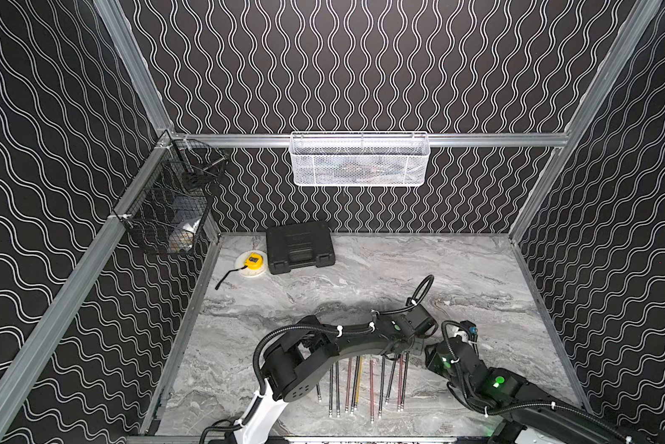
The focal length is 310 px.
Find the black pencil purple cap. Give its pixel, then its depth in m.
(405, 358), 0.917 m
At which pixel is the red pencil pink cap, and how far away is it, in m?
(350, 360), 0.910 m
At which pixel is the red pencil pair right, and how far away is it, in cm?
(401, 361), 91.2 cm
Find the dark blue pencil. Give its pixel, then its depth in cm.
(355, 377), 87.9 cm
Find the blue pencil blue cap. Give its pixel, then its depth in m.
(383, 368), 0.897 m
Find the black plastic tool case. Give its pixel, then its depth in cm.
(288, 246), 111.8 cm
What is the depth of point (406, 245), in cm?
120.0
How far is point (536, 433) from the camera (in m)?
0.64
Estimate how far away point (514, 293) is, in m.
1.06
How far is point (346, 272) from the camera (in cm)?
111.7
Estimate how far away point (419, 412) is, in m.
0.82
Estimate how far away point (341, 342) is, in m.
0.55
